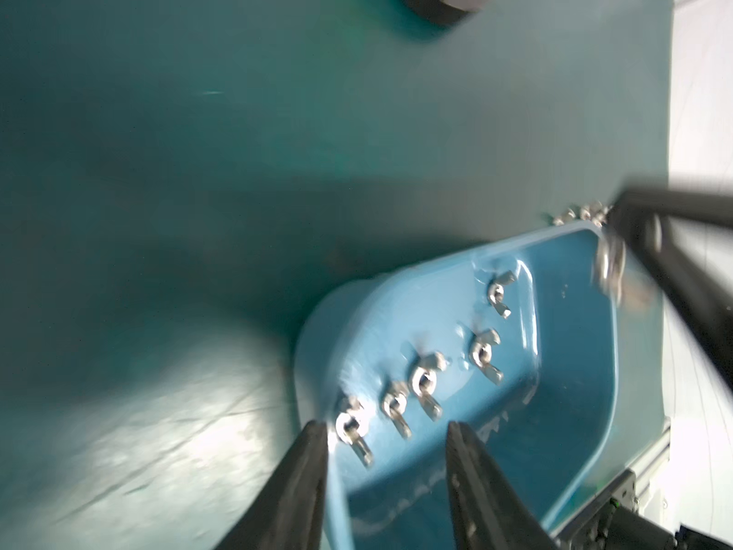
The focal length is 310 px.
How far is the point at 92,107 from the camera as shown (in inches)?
4.73

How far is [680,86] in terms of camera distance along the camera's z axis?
496 millimetres

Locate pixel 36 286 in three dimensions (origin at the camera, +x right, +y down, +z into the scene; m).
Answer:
(-0.113, 0.004, 0.116)

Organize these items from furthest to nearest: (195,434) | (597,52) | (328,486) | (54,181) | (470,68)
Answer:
1. (597,52)
2. (470,68)
3. (195,434)
4. (54,181)
5. (328,486)

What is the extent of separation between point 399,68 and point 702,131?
2.103 feet

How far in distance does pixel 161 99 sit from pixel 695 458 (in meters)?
0.834

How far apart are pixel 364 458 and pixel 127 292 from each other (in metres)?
0.144

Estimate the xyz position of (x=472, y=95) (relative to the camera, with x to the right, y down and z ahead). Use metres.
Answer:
(0.080, -0.127, 0.223)

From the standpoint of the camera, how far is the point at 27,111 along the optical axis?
0.368 feet

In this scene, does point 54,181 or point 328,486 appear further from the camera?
point 54,181

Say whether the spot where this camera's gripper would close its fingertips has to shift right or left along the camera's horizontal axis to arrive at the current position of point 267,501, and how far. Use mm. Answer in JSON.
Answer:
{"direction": "left", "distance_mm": 29}

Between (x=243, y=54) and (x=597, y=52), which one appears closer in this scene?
(x=243, y=54)

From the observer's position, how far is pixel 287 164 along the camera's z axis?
0.513ft

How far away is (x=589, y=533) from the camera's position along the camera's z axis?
1.109 feet

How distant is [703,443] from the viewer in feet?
1.592

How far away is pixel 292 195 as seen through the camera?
6.24 inches

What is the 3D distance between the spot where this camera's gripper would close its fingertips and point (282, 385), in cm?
8.1

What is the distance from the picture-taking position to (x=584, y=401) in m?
0.242

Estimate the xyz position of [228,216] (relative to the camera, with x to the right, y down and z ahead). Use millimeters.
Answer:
(-62, -25, 144)

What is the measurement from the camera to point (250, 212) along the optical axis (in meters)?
0.149

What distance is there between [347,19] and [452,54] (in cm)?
8.4

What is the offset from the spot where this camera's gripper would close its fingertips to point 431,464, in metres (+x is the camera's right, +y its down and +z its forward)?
(0.037, 0.073, 0.114)

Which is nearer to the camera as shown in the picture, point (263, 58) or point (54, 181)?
point (54, 181)

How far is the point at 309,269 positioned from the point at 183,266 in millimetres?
55

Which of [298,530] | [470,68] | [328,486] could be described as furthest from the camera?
[470,68]

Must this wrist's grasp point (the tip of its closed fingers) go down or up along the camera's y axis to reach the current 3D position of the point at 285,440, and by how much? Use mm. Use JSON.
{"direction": "down", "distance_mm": 30}

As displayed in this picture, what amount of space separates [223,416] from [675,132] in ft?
2.563
